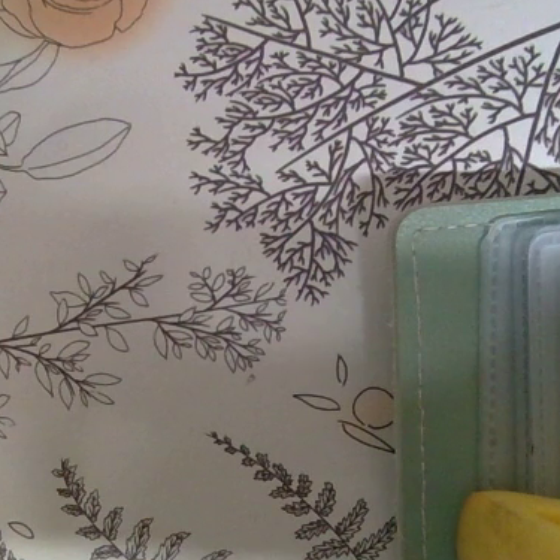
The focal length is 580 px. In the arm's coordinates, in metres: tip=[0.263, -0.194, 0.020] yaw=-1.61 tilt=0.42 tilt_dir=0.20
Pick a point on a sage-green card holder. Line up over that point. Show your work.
Sage-green card holder: pixel (484, 268)
Where the gripper would land: (221, 495)
Offset right in the image ≈ 0.040 m
Offset up in the image ≈ 0.040 m
Image right, in the arm's axes = (cos(yaw), sin(yaw)) = (cos(-1.61), sin(-1.61)) = (-0.039, -0.999)
Image up, in the arm's axes = (-sin(yaw), cos(yaw)) = (0.999, -0.039)
Move = offset right * image right + offset up * image up = 0.040 * (-0.039, -0.999) + 0.040 * (0.999, -0.039) = (0.038, -0.042) m
Goal = tip + move = (0.263, -0.194) + (0.038, -0.042) = (0.301, -0.236) m
Distance to move = sqrt(0.038^2 + (-0.042)^2) = 0.057 m
Already lined up (within 0.02 m)? 0.057 >= 0.02, so no
